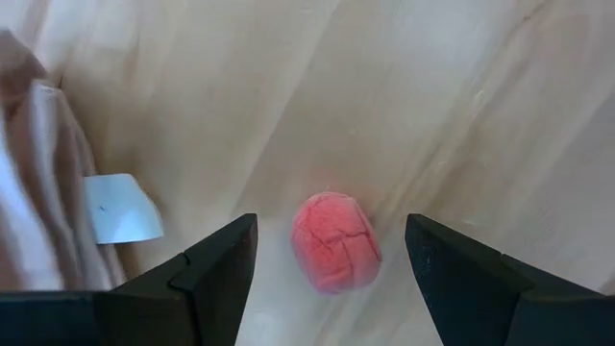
(1) For the beige cloth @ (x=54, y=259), what's the left/right correction for the gripper? [centimetres] Round it. Tell me briefly.
Solution: Approximately 10 cm left.
(2) What depth does the camera see the beige cloth at? [centimetres] Round it. Tell me briefly.
Solution: Close to 11 cm.
